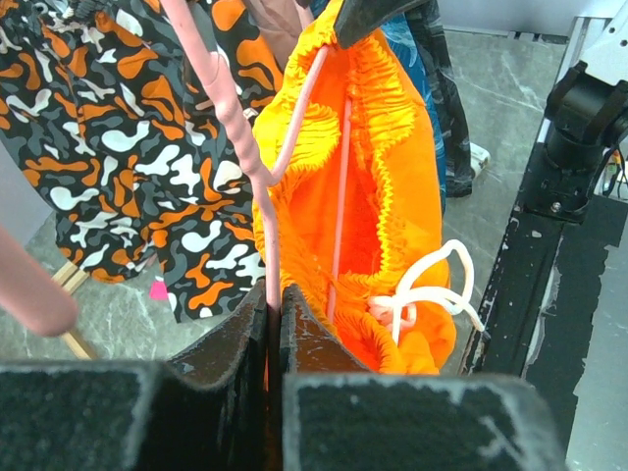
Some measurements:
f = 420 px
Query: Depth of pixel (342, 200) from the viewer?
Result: 22.0 cm
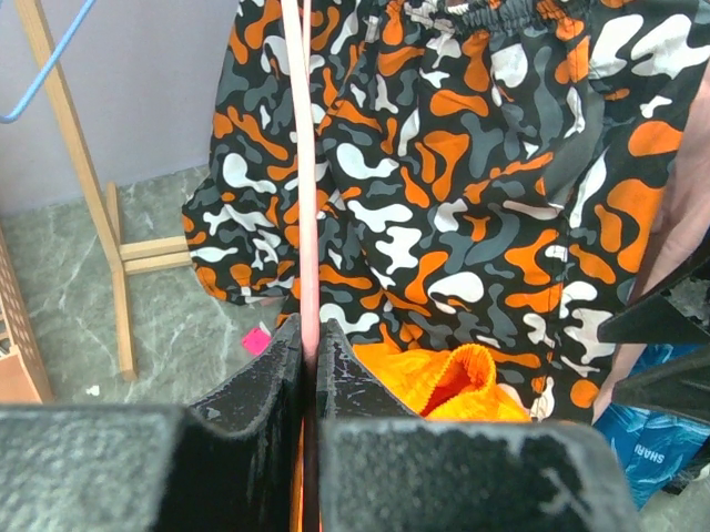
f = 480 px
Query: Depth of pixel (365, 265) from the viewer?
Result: 51.2 cm
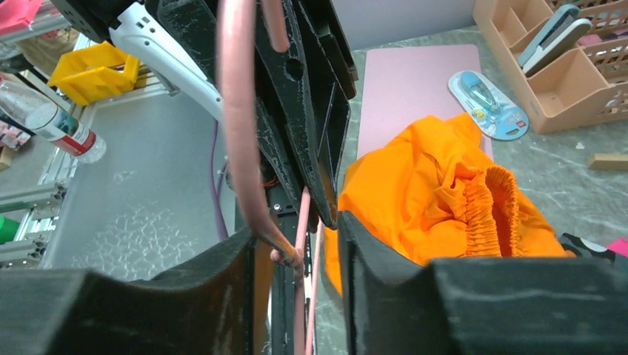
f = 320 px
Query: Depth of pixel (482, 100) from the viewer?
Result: 56.1 cm
